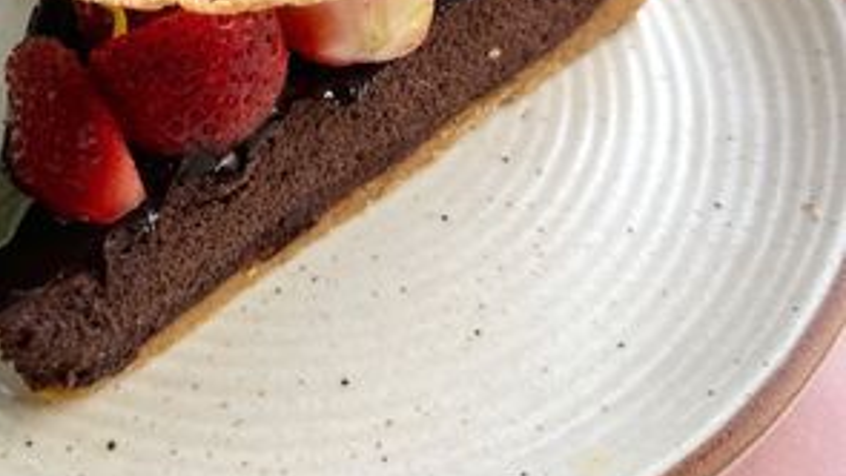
Can I get the width of the strawberry at pixel <193, 78>? Tell me briefly.
Best guess: 2.5 cm.
What's the distance to the strawberry at pixel <193, 78> from the camera position? Answer in a sentence.
The depth is 42.9 cm.
